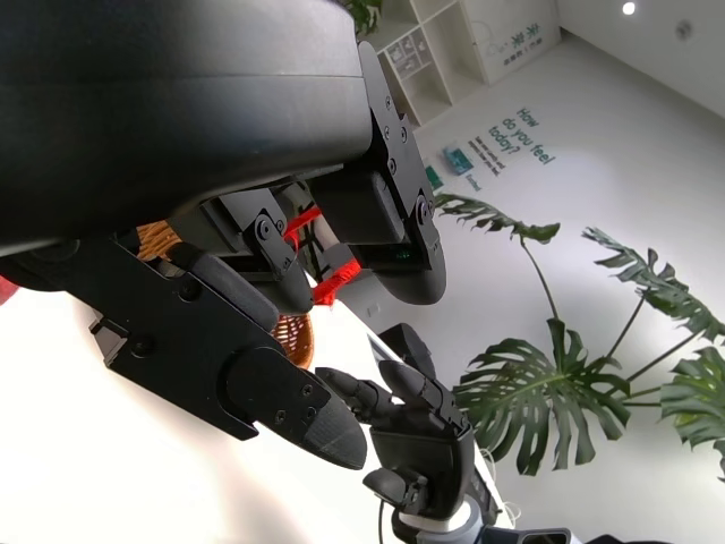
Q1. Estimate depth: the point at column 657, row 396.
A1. 2.02 m

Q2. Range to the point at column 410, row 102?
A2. 3.91 m

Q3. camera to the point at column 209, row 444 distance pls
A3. 0.36 m

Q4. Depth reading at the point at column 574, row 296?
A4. 2.56 m

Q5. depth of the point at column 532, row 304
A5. 2.67 m

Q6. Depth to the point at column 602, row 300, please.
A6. 2.47 m

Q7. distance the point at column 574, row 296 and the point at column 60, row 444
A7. 2.67 m

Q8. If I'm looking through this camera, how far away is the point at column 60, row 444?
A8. 0.26 m

